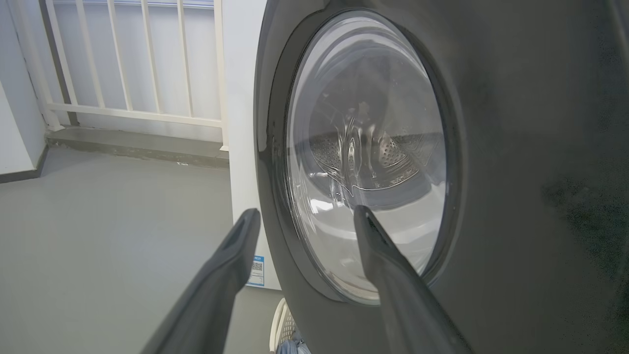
Estimate the distance between the camera and the point at x=131, y=247. [centimeters] Round it. Spell it out.

Seventy-three centimetres.

Range to the point at x=206, y=117 in centimeters? Round it. Spell it out.

One hundred twenty-four centimetres.

How far from the camera would you say the point at x=178, y=50 is in centimeters? Round it. Spell it out.

One hundred nine centimetres.

what depth is the point at x=63, y=308 at
[centimeters] Round it. Spell it out.

Fifty-three centimetres.

Estimate the true distance between the point at x=119, y=97 and the point at x=63, y=308. [centimeters] Round it. Spell it out.

One hundred four centimetres.

Please tell me the depth of the point at x=101, y=108 as seen from the camera. [centimeters] Round it. Spell it out.

One hundred twenty-three centimetres.

